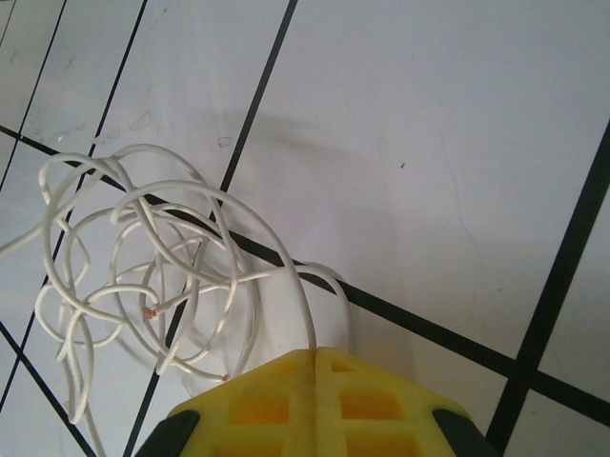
### Can you tell how far the point at [439, 68] is from the camera?
9.6 centimeters

### Give the depth of the tiles at [429, 143] relative to the camera.
9.4 centimeters

### What distance separates the point at [258, 69] from the camera?
13.2 centimeters

### The point at [490, 125] — depth?
8.7 centimeters

### Quick one: the point at [119, 79] or the point at [415, 361], which is farther out from the camera?
the point at [119, 79]

### Please compute the straight-line distance between the tiles at [429, 143] and the point at [258, 69].
7.0 centimeters

### Give the depth of the point at [205, 382] relative to the camera.
12.0 centimeters

### Does the point at [473, 328] sit beyond the 5 centimeters mark from the camera? Return a boolean.
true

